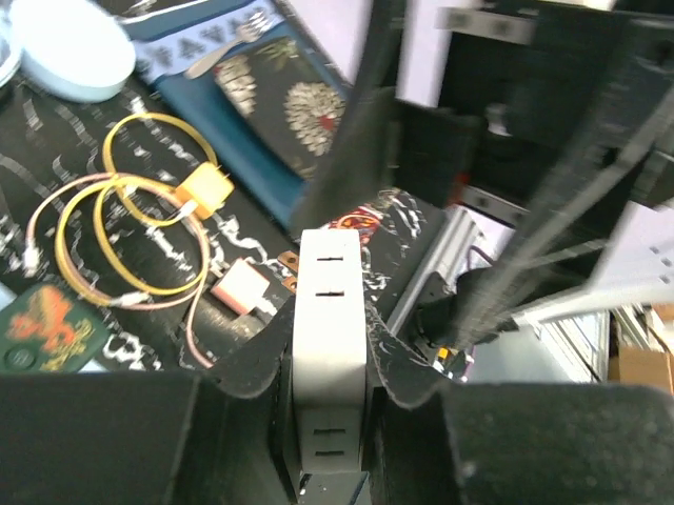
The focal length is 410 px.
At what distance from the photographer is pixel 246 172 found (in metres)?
0.49

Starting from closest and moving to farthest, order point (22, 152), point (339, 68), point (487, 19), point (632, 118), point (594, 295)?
point (632, 118) < point (487, 19) < point (22, 152) < point (594, 295) < point (339, 68)

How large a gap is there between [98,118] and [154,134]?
5.4 cm

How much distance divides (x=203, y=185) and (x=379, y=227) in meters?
0.29

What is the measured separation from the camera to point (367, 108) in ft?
0.63

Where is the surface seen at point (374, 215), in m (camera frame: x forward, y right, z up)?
(0.617, 0.054, 0.062)

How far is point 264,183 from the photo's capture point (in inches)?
19.77

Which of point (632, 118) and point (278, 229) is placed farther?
point (278, 229)

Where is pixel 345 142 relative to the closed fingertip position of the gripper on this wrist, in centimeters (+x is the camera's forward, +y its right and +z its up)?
(4.3, 0.5, 7.3)

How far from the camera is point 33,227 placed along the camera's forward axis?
1.103ft

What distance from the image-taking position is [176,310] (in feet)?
1.27

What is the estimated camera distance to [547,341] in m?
0.85

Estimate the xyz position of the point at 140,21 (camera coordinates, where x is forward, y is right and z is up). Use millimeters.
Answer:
(479, -234, 277)

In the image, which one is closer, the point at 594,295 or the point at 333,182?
the point at 333,182

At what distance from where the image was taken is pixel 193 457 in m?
0.04

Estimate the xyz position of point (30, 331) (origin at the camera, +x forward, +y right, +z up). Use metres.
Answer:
(0.241, -0.184, -0.045)

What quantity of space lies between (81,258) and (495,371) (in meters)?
0.62

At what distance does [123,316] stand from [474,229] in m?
0.66

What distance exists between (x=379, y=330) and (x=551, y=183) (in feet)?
0.28

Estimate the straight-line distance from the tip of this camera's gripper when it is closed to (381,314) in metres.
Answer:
0.43

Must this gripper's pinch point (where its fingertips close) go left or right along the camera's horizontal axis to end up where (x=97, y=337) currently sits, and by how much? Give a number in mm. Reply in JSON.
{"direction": "left", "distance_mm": 154}

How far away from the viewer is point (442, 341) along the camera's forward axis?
0.57 meters

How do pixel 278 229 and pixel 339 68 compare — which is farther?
pixel 339 68

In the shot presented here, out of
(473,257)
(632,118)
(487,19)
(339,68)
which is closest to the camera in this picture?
(632,118)

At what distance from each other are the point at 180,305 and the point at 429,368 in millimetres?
351

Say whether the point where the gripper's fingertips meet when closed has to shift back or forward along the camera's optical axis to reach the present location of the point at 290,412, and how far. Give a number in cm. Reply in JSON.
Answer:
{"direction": "back", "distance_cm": 5.6}

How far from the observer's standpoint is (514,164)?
7.83 inches
